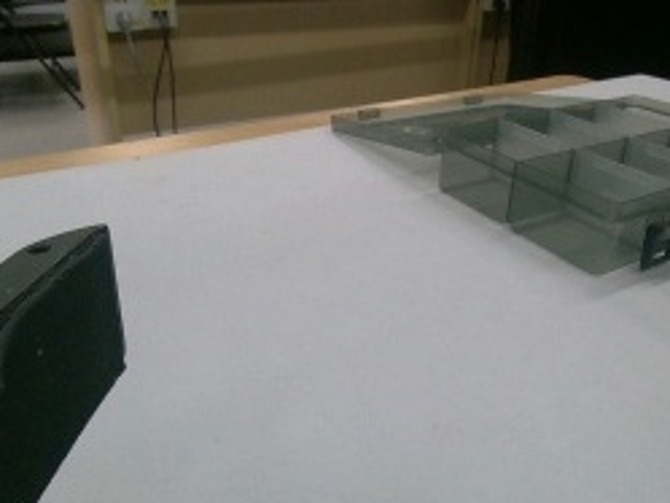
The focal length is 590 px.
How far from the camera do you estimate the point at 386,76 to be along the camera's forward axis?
72.62 inches

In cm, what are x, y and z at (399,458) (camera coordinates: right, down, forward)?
(2.1, 6.8, 19.2)

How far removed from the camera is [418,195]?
37.5 centimetres

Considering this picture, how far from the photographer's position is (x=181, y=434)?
200 mm

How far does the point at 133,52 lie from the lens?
4.846 feet

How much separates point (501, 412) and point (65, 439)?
166 mm

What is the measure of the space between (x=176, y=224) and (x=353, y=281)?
117 mm

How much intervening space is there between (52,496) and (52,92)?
3.47 m

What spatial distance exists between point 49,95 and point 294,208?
3.28m

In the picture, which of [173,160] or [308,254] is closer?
[308,254]

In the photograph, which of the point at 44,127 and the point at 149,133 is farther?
the point at 44,127

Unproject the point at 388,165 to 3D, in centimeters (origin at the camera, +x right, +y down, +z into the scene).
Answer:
(3.9, -6.2, 42.2)

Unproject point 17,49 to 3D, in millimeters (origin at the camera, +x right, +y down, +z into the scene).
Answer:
(-1668, -1062, 3054)

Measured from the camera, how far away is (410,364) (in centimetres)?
23.2

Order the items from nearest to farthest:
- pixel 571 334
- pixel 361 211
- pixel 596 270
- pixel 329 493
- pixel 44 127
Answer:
1. pixel 329 493
2. pixel 571 334
3. pixel 596 270
4. pixel 361 211
5. pixel 44 127

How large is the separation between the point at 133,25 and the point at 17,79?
8.246ft

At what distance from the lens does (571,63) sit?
107.6cm

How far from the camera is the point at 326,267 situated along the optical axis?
29.8cm

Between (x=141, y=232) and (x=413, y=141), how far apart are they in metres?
0.20

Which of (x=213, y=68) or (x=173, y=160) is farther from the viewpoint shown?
(x=213, y=68)

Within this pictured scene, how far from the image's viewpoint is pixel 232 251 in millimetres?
312

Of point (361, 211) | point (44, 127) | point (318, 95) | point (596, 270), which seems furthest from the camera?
point (44, 127)

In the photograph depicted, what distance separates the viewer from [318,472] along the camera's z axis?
187 mm
